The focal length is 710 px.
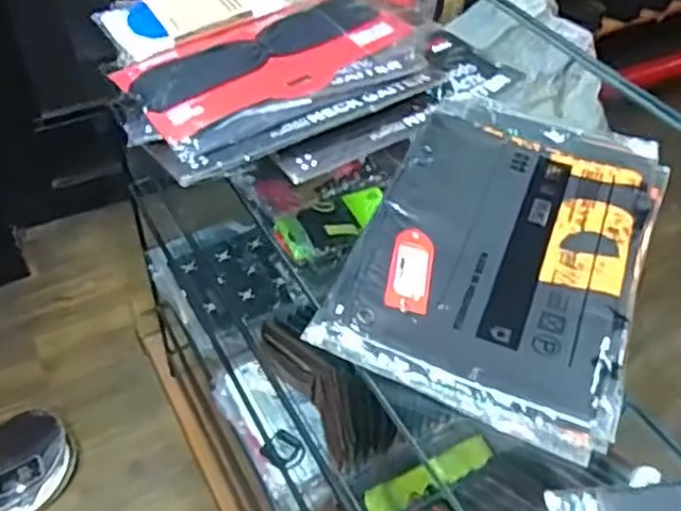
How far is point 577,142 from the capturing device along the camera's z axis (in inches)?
24.00

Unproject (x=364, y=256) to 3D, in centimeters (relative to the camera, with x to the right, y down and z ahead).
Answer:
(1.7, 0.0, 49.7)

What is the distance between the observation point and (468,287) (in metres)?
0.492

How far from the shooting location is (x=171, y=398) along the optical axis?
1.652 meters

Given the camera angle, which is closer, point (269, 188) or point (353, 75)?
point (353, 75)

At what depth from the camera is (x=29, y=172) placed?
1.827 metres

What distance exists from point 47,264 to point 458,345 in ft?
5.785

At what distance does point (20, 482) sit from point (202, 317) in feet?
2.310

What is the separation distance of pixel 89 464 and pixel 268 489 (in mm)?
744

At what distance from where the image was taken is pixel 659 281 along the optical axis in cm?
224.1

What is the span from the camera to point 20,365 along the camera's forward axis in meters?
1.753

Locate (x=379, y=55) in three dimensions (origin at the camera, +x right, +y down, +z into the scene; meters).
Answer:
(0.034, -0.175, 0.621)

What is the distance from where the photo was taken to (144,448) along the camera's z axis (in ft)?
5.252

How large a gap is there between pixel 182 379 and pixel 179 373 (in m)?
0.029

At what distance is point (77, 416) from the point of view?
1672mm

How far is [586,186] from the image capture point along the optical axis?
57.1cm

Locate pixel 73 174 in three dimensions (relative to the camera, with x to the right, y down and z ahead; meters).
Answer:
(-0.737, -0.225, 1.914)

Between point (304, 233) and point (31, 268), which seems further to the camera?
point (31, 268)

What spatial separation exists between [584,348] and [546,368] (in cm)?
3.1

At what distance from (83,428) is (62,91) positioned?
0.841 m

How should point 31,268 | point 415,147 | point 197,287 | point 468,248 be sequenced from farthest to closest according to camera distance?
point 31,268 > point 197,287 > point 415,147 > point 468,248

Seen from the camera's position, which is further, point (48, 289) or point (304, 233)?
point (48, 289)

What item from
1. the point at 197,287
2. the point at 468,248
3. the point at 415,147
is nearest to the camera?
the point at 468,248
